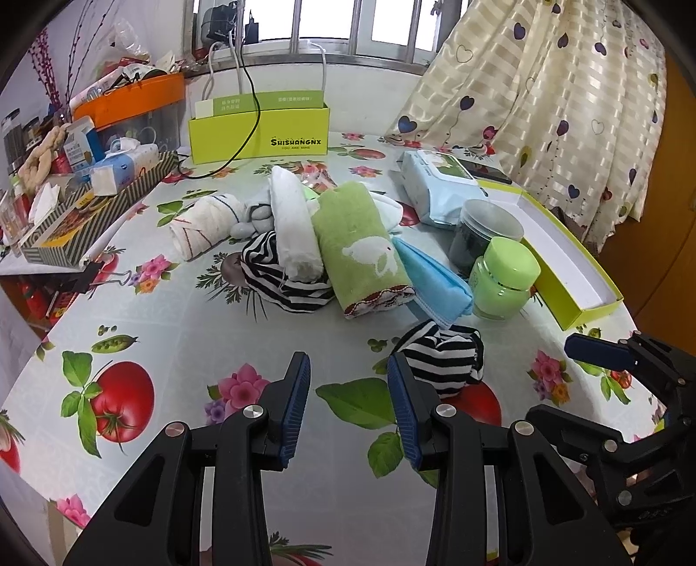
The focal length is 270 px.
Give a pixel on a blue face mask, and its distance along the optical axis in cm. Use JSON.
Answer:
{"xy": [436, 278], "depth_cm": 18.9}

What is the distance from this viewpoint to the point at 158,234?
0.866ft

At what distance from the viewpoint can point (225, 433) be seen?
6.6cm

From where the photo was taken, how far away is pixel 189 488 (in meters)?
0.050

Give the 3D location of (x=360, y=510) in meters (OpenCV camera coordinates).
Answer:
(0.008, 0.122, 0.113)

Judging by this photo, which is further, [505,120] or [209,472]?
[505,120]

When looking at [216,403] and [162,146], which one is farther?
[162,146]

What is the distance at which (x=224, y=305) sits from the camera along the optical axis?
204mm

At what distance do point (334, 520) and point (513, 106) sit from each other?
33.03 inches

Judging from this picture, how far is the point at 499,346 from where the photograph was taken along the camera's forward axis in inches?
7.82

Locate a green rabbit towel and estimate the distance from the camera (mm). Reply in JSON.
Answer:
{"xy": [363, 247], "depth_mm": 200}

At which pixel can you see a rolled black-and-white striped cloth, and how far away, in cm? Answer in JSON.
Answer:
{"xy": [443, 355], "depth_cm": 15.4}

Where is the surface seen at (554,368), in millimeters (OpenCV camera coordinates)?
(192, 70, 184)

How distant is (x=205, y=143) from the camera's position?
40.1cm

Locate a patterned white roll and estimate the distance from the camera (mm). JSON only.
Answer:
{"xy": [203, 226], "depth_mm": 224}

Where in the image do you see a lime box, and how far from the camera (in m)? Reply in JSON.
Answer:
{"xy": [262, 129], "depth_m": 0.411}

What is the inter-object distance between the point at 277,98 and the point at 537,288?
49.9cm

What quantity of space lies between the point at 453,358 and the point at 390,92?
0.652 m

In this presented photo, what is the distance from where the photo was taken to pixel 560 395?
164 mm

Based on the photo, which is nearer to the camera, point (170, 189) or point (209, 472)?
point (209, 472)

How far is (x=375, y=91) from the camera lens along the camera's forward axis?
520 mm

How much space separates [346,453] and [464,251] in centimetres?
21.3
